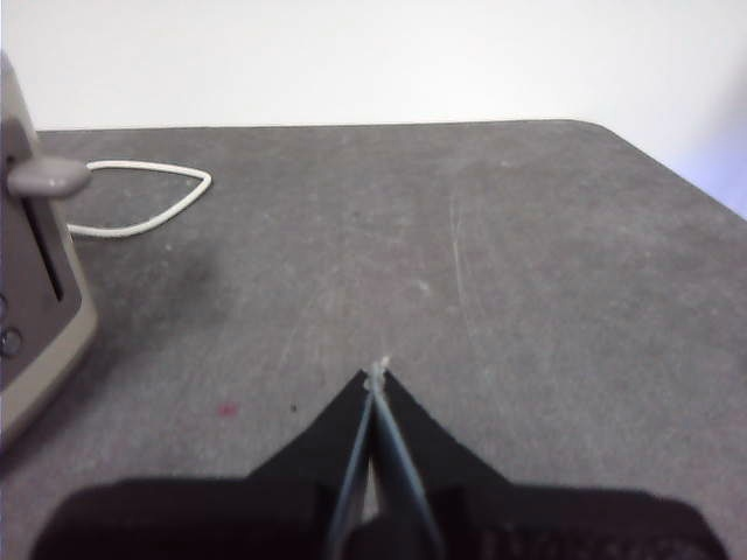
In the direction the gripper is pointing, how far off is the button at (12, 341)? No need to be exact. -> That'd be 10 cm.
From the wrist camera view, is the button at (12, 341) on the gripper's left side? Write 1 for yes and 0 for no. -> 1
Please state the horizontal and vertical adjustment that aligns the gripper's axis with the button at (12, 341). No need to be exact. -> It's 17 cm left and 4 cm down.
